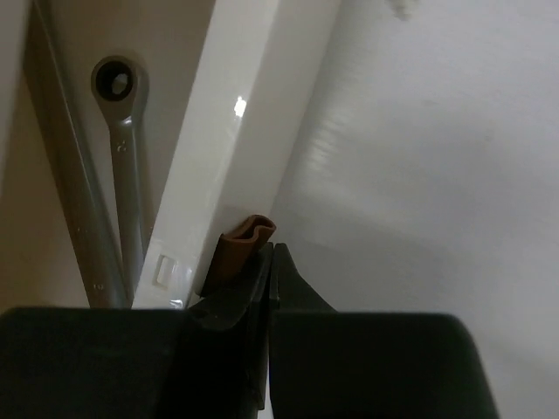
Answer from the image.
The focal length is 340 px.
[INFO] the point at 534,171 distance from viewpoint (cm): 13.3
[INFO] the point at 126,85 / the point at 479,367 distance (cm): 17.4
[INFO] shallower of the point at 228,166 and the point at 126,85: point at 228,166
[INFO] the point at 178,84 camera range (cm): 15.5
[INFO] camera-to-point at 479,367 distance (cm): 3.1
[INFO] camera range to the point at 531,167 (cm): 13.3
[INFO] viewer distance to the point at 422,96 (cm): 13.6
